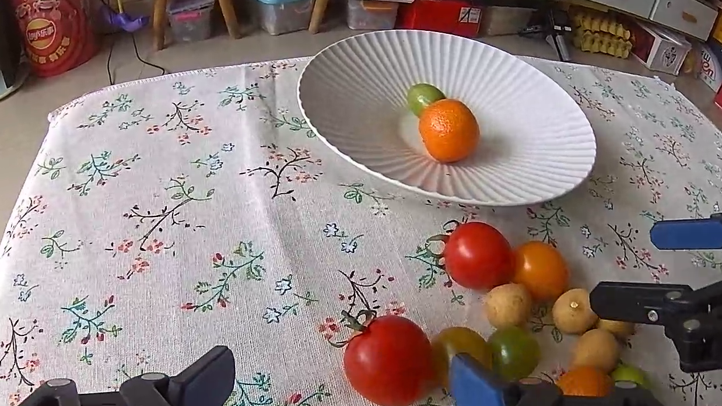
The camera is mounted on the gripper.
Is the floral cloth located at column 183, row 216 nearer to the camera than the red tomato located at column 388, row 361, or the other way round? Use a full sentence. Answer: Weighing the red tomato located at column 388, row 361 against the floral cloth located at column 183, row 216 for camera distance, the nearer is the red tomato.
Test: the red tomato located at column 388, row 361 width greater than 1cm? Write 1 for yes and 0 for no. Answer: 1
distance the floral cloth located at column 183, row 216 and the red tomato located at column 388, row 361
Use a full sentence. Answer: The direct distance between the floral cloth located at column 183, row 216 and the red tomato located at column 388, row 361 works out to 0.152m.
